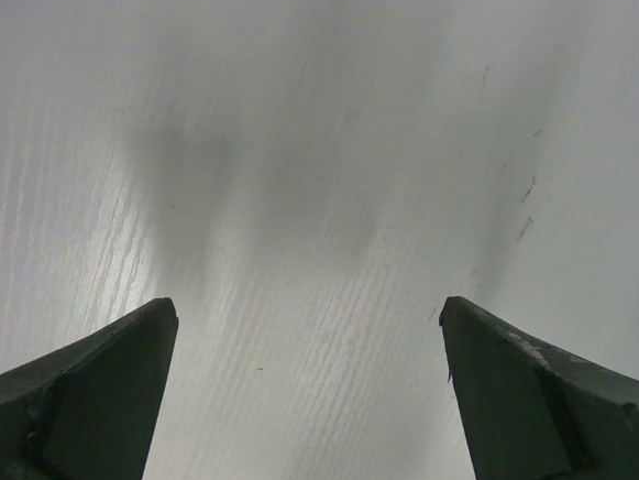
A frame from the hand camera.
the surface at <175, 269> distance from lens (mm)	180
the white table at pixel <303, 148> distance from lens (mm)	176
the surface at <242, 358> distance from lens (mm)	194
